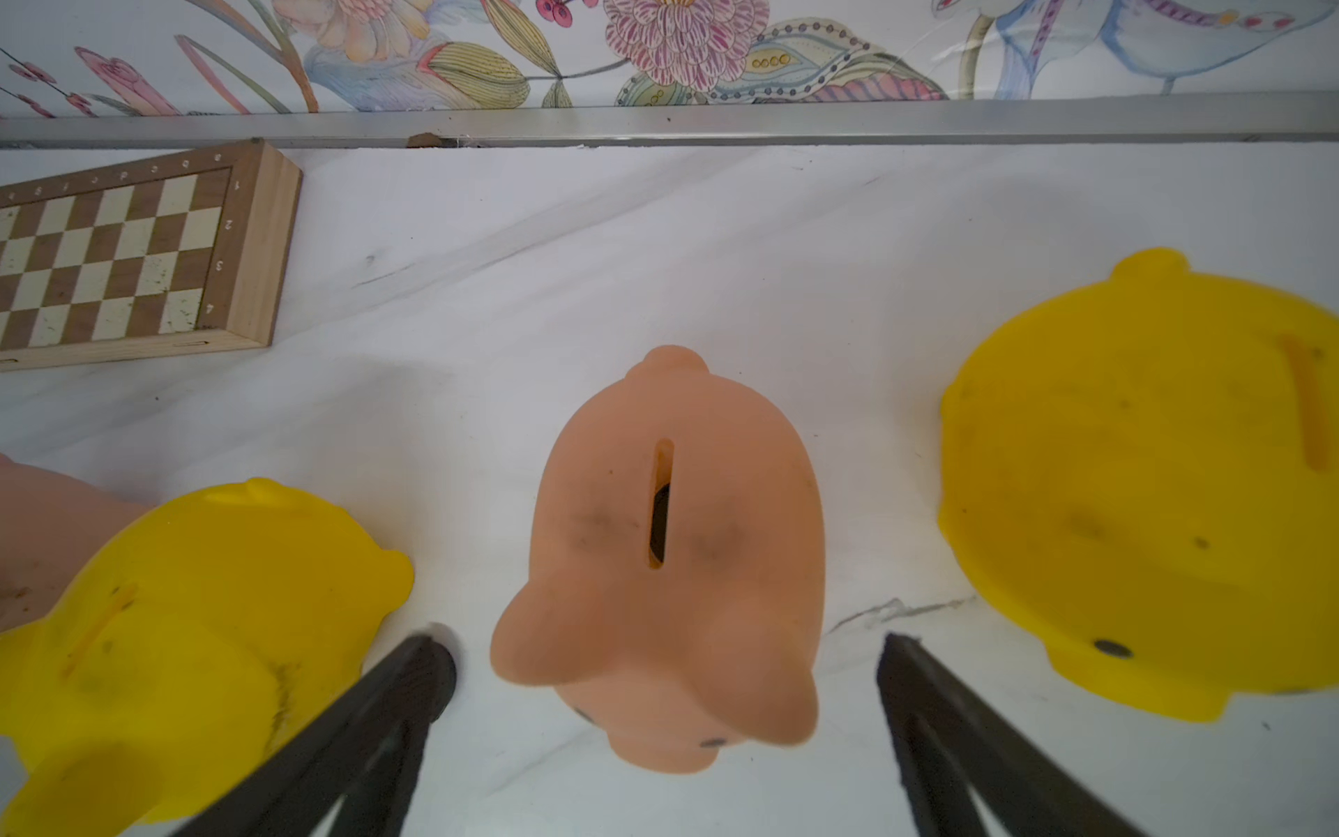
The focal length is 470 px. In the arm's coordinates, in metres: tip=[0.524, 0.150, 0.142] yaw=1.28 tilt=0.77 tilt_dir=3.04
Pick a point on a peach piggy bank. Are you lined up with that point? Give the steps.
Peach piggy bank: at (662, 617)
Going straight down, the gripper lands at: (671, 649)
Error right in the image ≈ -0.002 m
Error up in the image ≈ 0.007 m
Image right, in the arm's axes = (cos(yaw), sin(yaw)) = (cos(1.28), sin(1.28)) = (0.287, 0.958)
Image up, in the arm's axes = (-sin(yaw), cos(yaw)) = (-0.958, 0.287)
Move = error right * image right + error up * image up = -0.002 * (0.287, 0.958) + 0.007 * (-0.958, 0.287) = (-0.007, 0.000) m
New position = tip + move = (0.524, 0.150) + (-0.007, 0.000) = (0.517, 0.150) m
Distance to move = sqrt((-0.007)^2 + 0.000^2) = 0.007 m
Lined up (within 0.02 m)? 0.007 < 0.02, so yes
